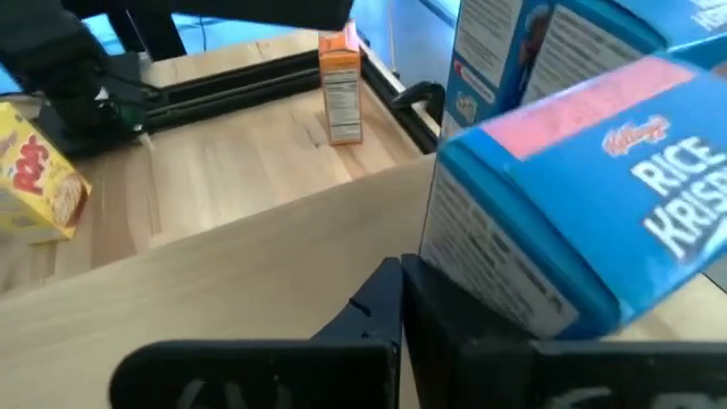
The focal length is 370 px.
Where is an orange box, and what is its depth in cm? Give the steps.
Pixel: (339, 55)
Edge pixels: (322, 82), (360, 82)
Apparent size = 360 - 322 = 38 px
Actual size ≈ 4.2 cm
Depth = focal length × actual size / apparent size = 370 × 4.2 / 38 = 40.9 cm
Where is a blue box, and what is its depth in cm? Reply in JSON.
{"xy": [604, 32], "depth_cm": 11.2}
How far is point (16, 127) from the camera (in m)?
0.332
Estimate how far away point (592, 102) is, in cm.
7.7
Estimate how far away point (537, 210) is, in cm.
6.3
